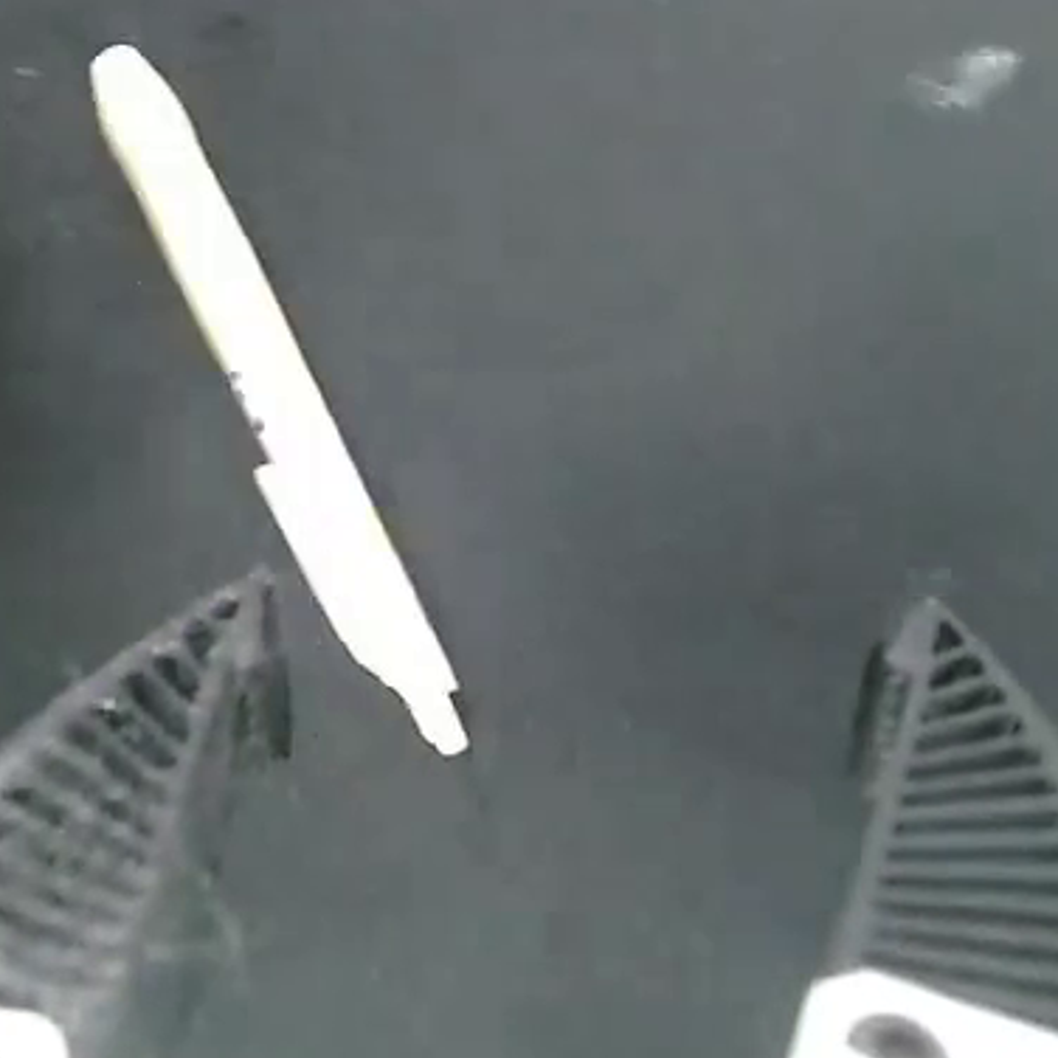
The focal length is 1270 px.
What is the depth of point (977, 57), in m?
0.28
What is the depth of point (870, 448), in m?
0.26
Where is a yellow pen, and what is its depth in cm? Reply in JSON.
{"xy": [268, 384], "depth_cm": 24.0}
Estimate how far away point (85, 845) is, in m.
0.09
